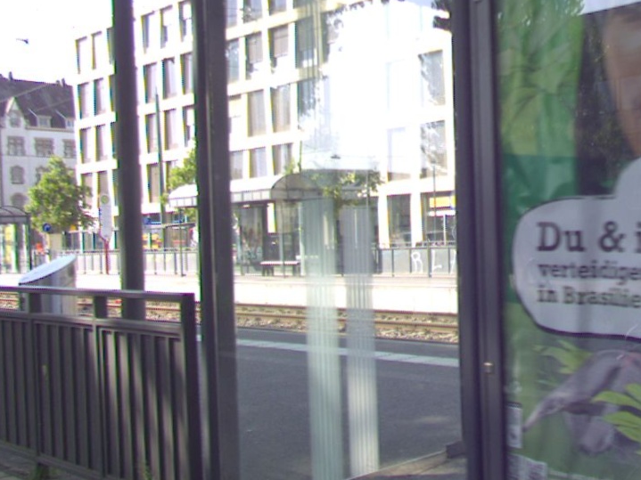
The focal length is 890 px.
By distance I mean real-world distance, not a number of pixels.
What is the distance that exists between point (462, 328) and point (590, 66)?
1173 centimetres

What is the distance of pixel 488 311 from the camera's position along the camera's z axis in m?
16.3

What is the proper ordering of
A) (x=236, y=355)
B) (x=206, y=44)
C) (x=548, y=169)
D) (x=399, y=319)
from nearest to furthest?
1. (x=548, y=169)
2. (x=206, y=44)
3. (x=236, y=355)
4. (x=399, y=319)

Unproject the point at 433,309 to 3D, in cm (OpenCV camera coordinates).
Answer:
(223, 133, 1733)

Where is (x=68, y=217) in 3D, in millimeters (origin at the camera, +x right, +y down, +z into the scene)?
(-17724, -1535, 68387)

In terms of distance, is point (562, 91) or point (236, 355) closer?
point (562, 91)

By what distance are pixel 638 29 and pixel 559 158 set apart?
0.36 meters

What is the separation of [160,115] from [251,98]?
11173 mm

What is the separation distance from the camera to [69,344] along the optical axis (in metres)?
11.0

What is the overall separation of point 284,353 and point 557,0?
651cm

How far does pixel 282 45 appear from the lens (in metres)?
3.03

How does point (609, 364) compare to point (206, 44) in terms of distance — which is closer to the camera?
point (206, 44)

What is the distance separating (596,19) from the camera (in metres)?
2.12

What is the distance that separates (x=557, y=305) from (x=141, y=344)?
7.57 metres

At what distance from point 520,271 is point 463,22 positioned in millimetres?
686

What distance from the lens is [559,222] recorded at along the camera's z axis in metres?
2.19

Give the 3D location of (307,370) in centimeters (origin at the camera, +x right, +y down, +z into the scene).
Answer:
(-9, 105, 755)

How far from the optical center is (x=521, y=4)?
7.52ft

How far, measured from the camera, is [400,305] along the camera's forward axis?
18.1 m

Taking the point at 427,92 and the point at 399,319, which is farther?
the point at 427,92

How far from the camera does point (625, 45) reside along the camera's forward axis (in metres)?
2.07

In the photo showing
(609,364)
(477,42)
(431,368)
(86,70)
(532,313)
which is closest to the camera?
(477,42)

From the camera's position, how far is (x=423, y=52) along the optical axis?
2.45 meters
